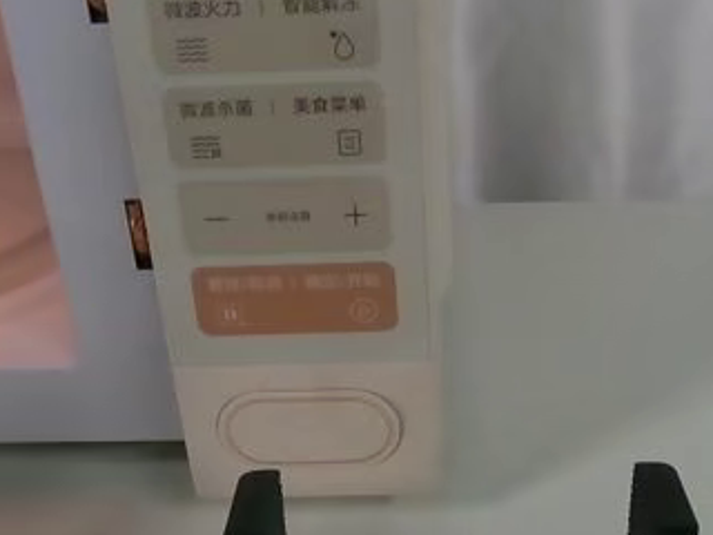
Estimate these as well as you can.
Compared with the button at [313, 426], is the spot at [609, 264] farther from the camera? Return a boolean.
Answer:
True
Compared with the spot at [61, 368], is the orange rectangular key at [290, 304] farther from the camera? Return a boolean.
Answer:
False
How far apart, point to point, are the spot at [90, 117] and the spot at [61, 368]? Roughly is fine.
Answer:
~0.10 metres.
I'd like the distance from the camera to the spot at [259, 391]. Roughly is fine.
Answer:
~0.27 metres.
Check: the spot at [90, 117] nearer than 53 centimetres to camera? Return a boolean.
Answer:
True
